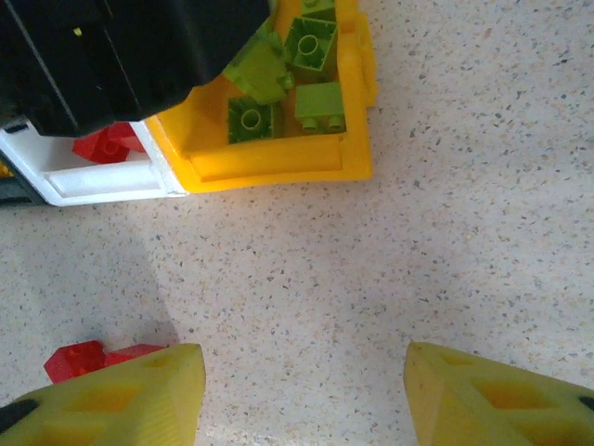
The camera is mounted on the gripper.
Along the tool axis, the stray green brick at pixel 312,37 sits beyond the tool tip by 184mm.
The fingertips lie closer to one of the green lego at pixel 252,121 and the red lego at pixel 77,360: the green lego.
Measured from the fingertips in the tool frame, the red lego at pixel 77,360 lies 160mm left, 126mm down and 119mm forward.
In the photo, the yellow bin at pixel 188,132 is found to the left of the gripper.
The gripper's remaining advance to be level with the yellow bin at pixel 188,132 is 156mm.
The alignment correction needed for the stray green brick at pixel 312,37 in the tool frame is 6mm right and 78mm up.
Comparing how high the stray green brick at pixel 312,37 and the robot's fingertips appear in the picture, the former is higher.
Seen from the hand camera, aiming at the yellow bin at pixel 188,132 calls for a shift up.
